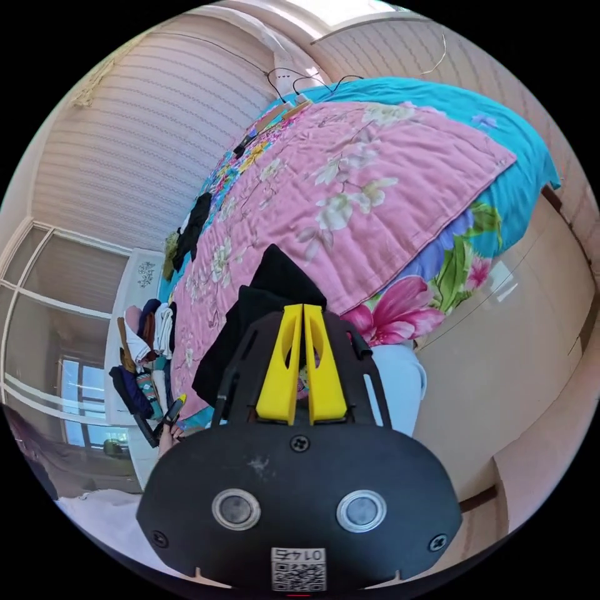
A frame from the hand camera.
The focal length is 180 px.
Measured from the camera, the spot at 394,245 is 19.8 centimeters away.
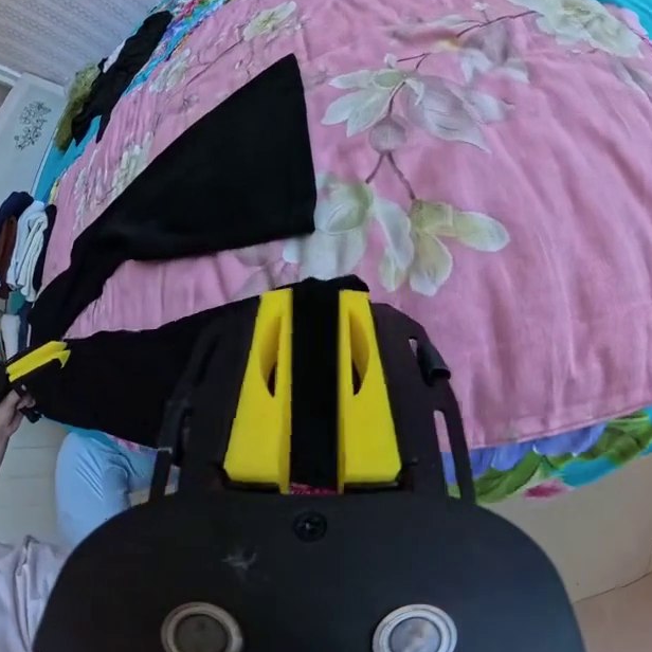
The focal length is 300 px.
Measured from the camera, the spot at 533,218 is 13.0 centimeters away.
